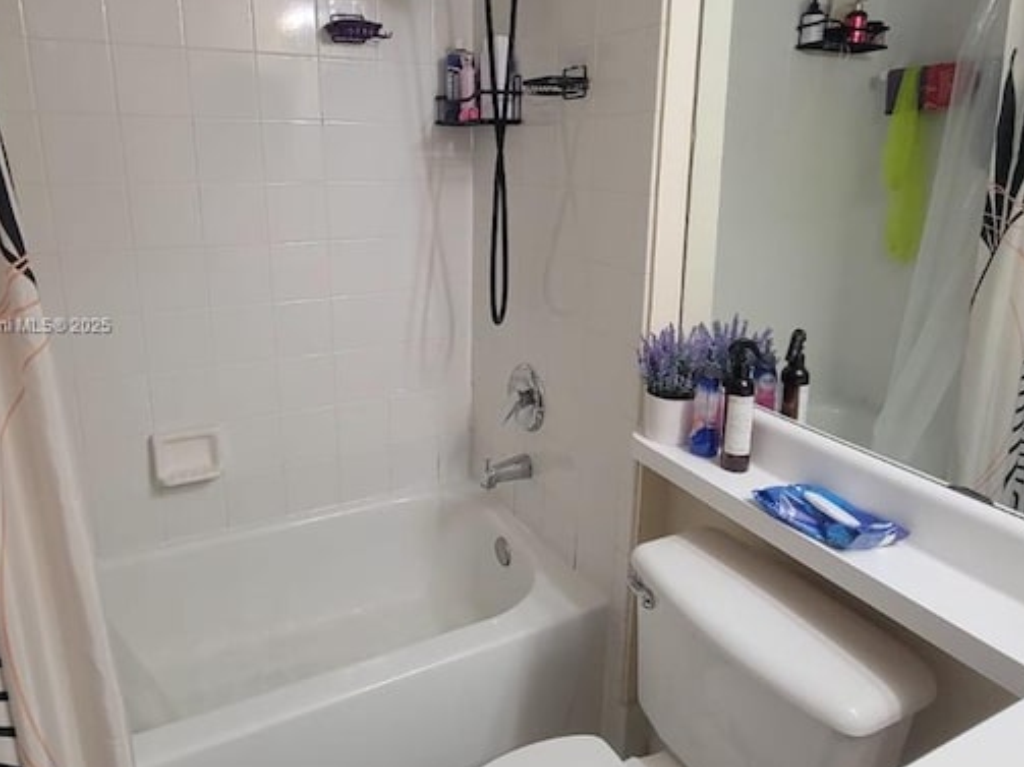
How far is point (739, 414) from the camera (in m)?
1.182
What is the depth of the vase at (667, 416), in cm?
129.4
